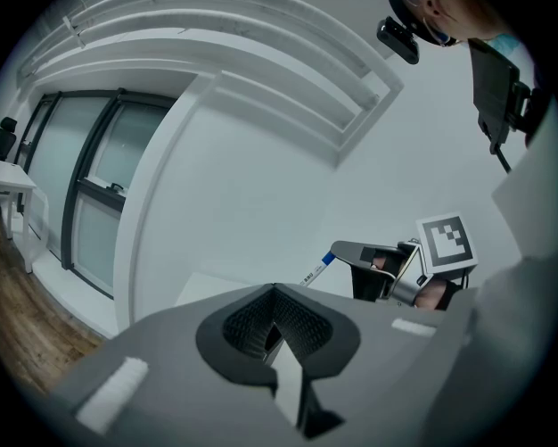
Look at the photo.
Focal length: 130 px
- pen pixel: (316, 271)
